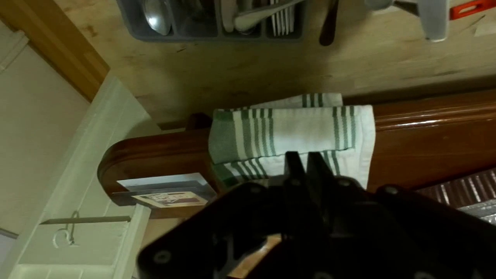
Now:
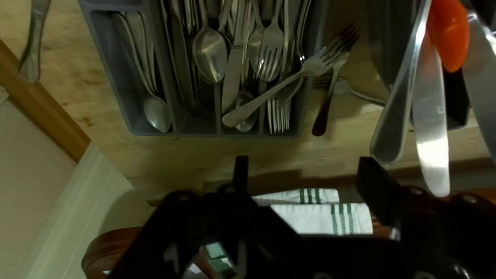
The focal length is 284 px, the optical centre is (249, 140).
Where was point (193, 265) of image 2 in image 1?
[199, 176]
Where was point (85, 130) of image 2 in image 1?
[91, 41]
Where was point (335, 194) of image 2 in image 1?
[339, 98]
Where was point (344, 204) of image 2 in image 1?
[347, 107]
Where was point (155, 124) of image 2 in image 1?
[155, 27]
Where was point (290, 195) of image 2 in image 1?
[292, 101]
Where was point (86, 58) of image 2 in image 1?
out of view
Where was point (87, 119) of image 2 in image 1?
[91, 27]
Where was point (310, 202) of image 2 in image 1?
[312, 106]
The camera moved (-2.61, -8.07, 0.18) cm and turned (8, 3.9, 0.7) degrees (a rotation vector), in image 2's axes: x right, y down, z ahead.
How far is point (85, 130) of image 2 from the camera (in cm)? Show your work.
In image 1: (91, 41)
Lens distortion: small
With the camera's turn undone = (91, 41) rotated by (-8, -3.9, -0.7) degrees = (70, 83)
Shift in y = 83 - 130 = -47 px
Pixels from centre = 83 - 140 = -57 px
Depth = (focal length × move down - pixels from centre × move ahead) / shift = (284 × (-8.07) - (-57) × 0.18) / (-47) = (-2291.88 - (-10.26)) / (-47) = -2281.62 / (-47) = 48.5 cm
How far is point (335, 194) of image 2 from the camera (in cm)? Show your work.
In image 1: (339, 98)
Lens distortion: small
With the camera's turn undone = (339, 98) rotated by (-8, -3.9, -0.7) degrees = (317, 137)
Shift in y = 137 - 194 = -57 px
Pixels from centre = 137 - 140 = -3 px
Depth = (focal length × move down - pixels from centre × move ahead) / shift = (284 × (-8.07) - (-3) × 0.18) / (-57) = (-2291.88 - (-0.54)) / (-57) = -2291.34 / (-57) = 40.2 cm
